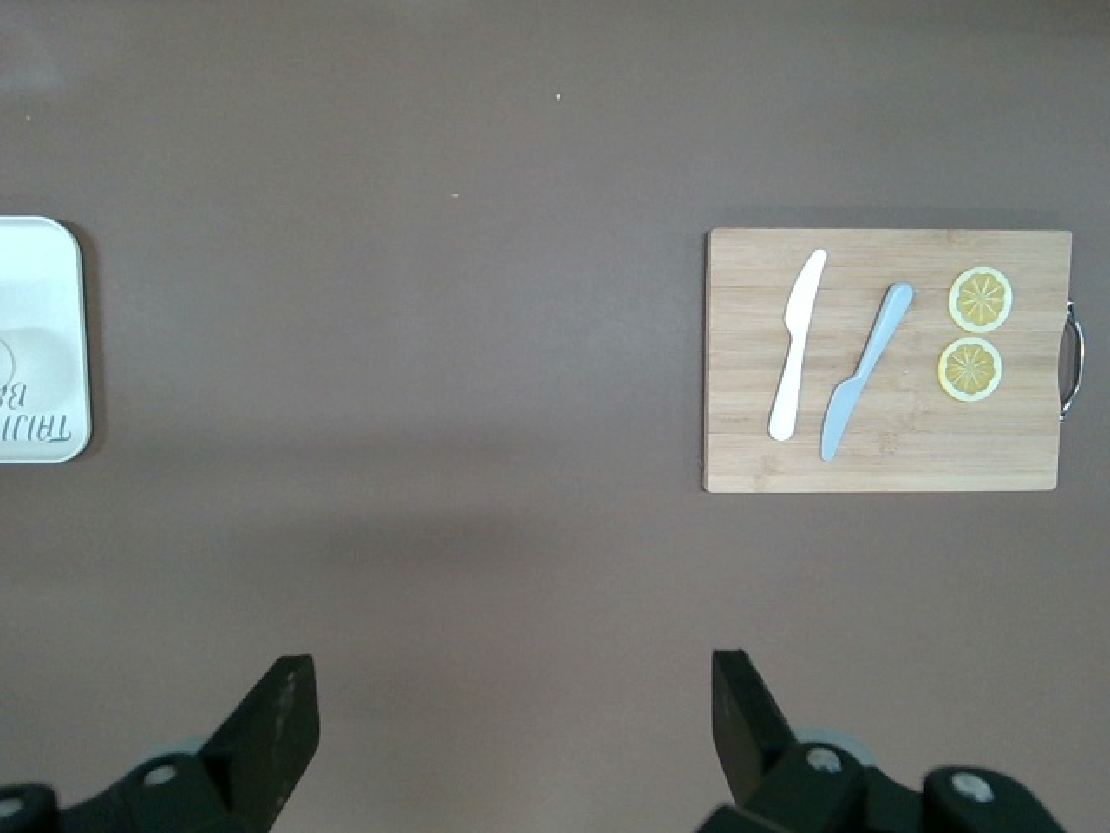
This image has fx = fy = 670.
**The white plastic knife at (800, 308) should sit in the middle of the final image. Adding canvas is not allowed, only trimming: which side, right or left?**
left

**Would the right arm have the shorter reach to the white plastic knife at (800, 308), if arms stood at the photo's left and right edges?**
yes

